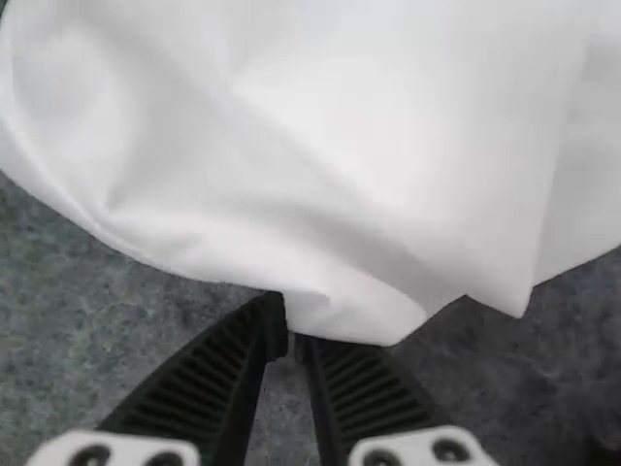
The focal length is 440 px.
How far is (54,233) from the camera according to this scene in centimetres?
11.3

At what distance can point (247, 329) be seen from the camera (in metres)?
0.110

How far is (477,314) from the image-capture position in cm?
13.6

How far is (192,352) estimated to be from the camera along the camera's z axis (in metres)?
0.097

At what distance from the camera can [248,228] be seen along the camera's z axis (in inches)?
4.41

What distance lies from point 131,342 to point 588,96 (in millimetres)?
143

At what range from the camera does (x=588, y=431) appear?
0.153 meters

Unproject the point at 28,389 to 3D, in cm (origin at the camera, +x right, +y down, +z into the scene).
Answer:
(-8.3, 4.5, 12.5)

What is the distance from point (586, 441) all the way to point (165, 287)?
0.152m

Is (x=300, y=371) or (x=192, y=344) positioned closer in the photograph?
(x=192, y=344)

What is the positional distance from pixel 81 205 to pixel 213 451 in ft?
0.216

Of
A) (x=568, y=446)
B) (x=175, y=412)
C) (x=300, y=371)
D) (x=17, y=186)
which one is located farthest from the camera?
(x=568, y=446)

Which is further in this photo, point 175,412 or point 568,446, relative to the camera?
point 568,446

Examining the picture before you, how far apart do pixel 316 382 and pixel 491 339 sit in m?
0.068

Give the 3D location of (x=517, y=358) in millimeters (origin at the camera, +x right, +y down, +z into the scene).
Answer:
(64, 40, 141)

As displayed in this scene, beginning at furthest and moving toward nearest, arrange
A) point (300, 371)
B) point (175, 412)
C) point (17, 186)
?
point (300, 371) > point (17, 186) > point (175, 412)

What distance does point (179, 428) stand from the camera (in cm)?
7.9

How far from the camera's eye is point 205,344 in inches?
3.95

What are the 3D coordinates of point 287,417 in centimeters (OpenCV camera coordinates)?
(-1.0, 5.8, 13.7)

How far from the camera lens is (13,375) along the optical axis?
0.403ft

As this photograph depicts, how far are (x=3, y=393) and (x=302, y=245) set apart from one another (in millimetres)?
96

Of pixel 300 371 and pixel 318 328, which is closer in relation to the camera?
pixel 318 328

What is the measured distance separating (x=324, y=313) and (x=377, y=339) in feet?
0.049
